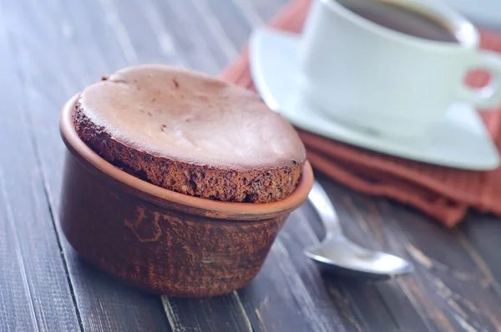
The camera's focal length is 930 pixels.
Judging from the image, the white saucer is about 13.9 cm long.
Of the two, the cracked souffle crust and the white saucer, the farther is the white saucer.
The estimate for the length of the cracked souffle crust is 8.4 cm.
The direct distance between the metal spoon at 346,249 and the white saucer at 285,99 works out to 11.0 cm.
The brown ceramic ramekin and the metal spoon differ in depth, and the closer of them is the brown ceramic ramekin.
